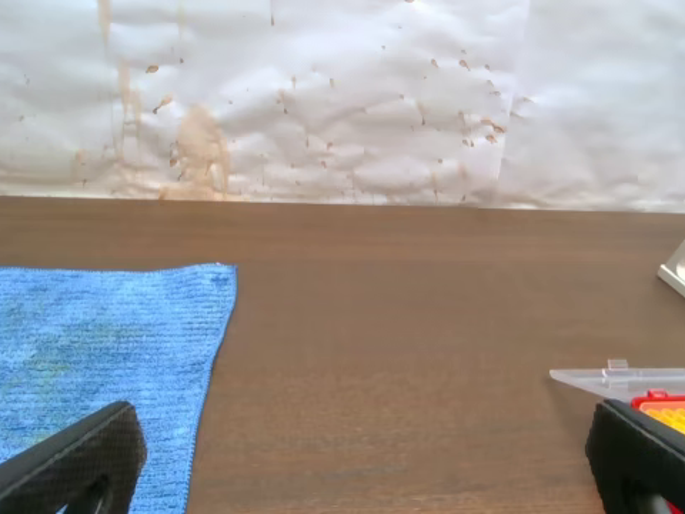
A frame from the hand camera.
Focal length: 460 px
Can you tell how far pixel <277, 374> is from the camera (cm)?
Depth: 34.5 centimeters.

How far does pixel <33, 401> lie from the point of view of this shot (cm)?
30.6 centimeters.

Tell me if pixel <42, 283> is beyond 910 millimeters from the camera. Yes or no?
no

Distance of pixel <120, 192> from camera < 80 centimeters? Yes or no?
yes

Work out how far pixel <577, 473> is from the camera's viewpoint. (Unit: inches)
About 11.1 inches from the camera.

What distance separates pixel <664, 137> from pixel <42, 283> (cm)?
They're about 76.8 centimeters apart.

